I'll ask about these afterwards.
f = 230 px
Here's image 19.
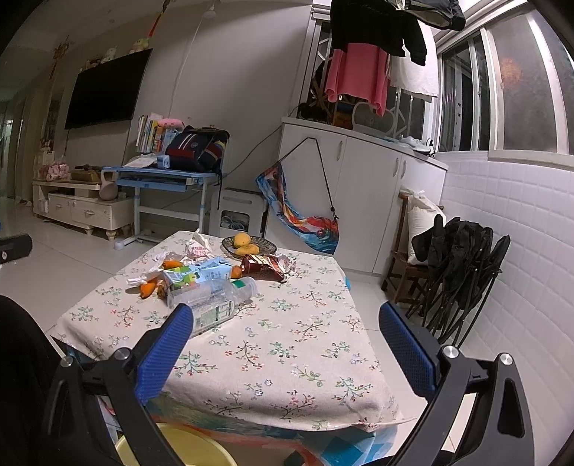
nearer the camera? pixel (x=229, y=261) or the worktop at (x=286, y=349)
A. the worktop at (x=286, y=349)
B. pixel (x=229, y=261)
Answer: A
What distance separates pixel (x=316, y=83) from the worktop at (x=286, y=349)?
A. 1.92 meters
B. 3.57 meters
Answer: A
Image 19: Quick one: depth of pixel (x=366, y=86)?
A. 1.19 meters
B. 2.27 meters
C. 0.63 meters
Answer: A
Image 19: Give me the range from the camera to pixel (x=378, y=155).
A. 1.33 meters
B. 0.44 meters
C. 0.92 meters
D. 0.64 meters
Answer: A
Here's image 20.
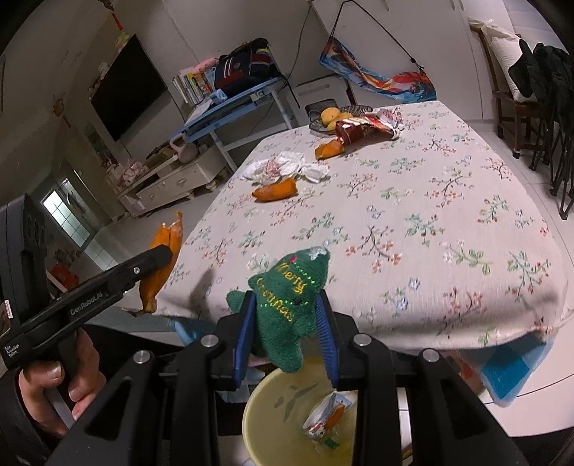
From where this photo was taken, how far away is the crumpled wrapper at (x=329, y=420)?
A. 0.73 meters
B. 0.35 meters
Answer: B
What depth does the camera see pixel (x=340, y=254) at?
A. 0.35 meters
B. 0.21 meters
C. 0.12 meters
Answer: B
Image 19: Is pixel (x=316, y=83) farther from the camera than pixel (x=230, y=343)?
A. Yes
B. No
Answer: A
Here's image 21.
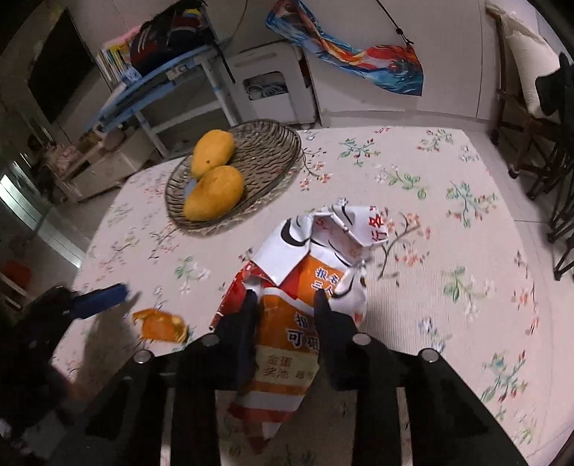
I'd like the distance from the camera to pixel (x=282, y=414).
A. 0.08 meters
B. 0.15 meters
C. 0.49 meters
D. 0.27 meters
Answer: A
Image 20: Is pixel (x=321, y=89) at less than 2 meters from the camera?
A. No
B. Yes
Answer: B
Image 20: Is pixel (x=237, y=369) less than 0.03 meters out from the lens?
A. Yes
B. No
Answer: B
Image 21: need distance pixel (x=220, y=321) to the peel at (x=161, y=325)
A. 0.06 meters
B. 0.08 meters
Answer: B
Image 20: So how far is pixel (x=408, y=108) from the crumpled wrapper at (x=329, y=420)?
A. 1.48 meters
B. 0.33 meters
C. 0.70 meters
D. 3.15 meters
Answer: C
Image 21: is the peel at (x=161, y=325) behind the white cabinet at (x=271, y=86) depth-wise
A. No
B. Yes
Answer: A
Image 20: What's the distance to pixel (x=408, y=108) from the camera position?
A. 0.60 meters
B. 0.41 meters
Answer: B
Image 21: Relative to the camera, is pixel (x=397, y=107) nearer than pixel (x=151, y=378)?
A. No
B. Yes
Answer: A
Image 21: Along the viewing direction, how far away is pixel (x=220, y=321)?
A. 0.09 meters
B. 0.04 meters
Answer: A
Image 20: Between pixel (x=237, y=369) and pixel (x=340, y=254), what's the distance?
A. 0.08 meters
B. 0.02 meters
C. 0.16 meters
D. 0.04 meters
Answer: C
